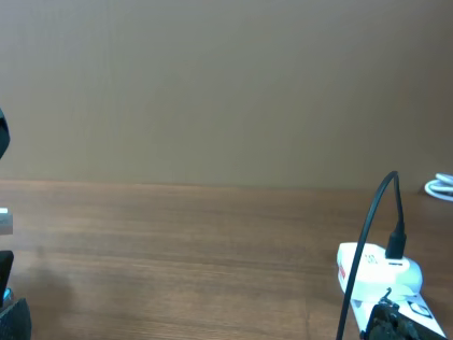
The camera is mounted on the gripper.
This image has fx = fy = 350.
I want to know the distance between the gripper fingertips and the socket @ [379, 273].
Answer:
0.287 m
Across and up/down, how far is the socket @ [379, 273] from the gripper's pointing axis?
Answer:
right 0.167 m; down 0.132 m
